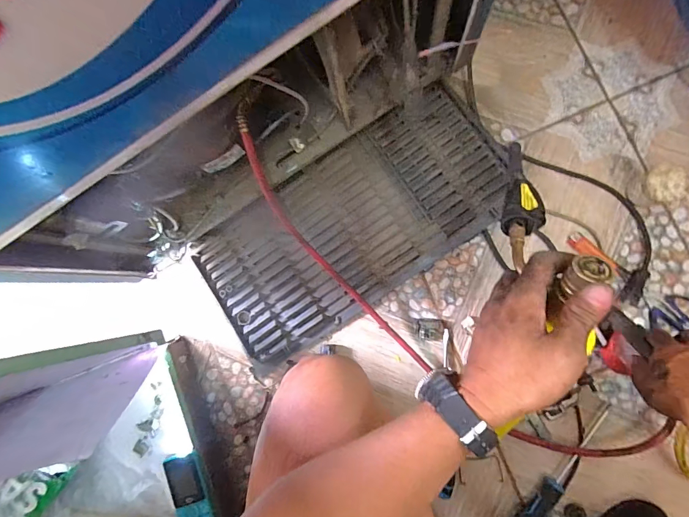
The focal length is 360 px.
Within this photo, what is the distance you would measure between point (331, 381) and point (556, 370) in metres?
0.196

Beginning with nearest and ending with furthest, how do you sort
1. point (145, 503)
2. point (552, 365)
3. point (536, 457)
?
point (552, 365) → point (145, 503) → point (536, 457)

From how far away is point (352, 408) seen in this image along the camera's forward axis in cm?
34.4

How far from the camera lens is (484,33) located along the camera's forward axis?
0.639 meters

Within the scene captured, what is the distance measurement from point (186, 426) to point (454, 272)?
1.595 feet

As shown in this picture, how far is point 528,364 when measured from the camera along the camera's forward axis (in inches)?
10.19

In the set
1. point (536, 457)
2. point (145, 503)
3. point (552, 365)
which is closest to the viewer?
point (552, 365)

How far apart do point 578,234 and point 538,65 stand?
301 mm

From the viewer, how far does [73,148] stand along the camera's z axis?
0.448 m

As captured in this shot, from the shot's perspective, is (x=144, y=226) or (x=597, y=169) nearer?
(x=144, y=226)

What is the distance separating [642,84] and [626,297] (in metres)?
0.354

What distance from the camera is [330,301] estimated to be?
2.051 ft

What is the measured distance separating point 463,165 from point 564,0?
13.56 inches

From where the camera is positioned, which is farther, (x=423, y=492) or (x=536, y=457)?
(x=536, y=457)

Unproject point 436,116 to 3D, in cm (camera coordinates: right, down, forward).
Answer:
(15.4, -23.7, 60.8)

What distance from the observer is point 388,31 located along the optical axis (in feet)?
1.486

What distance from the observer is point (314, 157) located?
573mm

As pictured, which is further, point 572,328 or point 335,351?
point 335,351

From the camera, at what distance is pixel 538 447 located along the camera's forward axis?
1.919ft

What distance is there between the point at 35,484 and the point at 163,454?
0.494ft

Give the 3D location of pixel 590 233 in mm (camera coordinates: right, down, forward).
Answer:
(400, -40, 591)

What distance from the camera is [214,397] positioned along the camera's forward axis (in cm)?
65.5

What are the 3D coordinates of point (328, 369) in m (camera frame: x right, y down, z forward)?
(-0.016, 0.113, 0.369)
